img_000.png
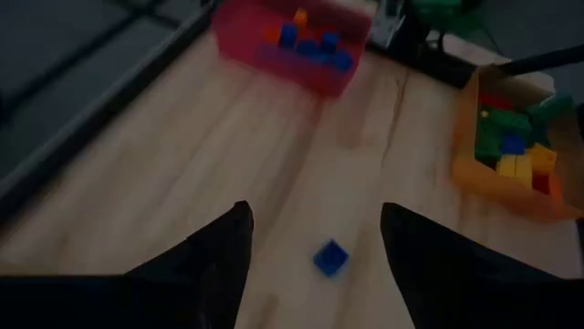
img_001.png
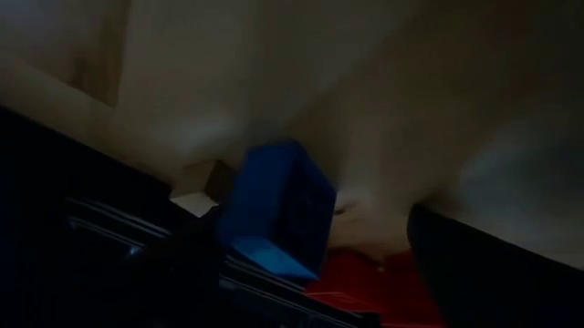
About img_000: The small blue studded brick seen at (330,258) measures 38 mm across.
